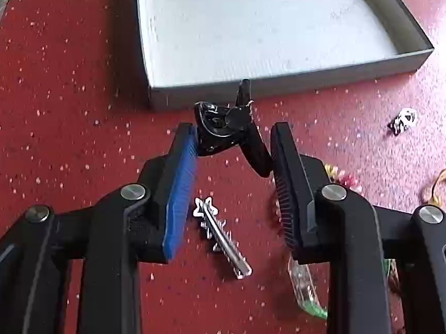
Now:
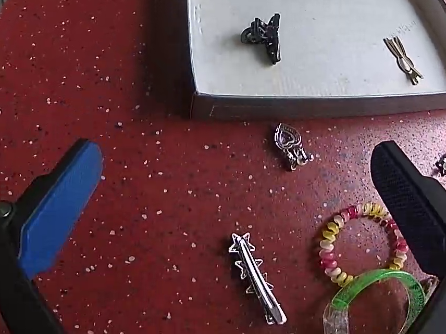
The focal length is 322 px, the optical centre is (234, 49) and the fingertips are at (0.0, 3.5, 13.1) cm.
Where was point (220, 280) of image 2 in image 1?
[191, 241]
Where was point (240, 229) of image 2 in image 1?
[203, 195]
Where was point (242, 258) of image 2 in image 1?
[206, 220]
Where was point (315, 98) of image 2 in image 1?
[257, 79]
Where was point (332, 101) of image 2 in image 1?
[274, 80]
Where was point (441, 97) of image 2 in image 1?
[383, 64]
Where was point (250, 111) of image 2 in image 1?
[202, 97]
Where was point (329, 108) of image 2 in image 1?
[273, 87]
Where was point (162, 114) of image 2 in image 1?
[130, 109]
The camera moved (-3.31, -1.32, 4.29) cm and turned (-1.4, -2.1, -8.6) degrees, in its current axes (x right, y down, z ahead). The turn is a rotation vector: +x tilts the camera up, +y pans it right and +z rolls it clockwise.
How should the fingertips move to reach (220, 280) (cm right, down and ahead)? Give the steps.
Same point in image 1: (191, 241)
Lens distortion: too large to triangulate
Estimated depth ~ 15.3 cm
Right of the camera ~ -0.8 cm
Down from the camera ~ 13.6 cm
From the fingertips = (right, down, depth) - fingertips = (-0.8, 13.6, 15.3) - (0.0, 3.5, 13.1) = (-0.8, 10.1, 2.2) cm
Would the fingertips close on that exact spot? no
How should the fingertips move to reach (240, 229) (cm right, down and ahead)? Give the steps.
Same point in image 1: (203, 195)
Lens distortion: too large to triangulate
Estimated depth ~ 17.5 cm
Right of the camera ~ 0.4 cm
Down from the camera ~ 11.0 cm
From the fingertips = (right, down, depth) - fingertips = (0.4, 11.0, 17.5) - (0.0, 3.5, 13.1) = (0.4, 7.5, 4.4) cm
Would the fingertips close on that exact spot? no
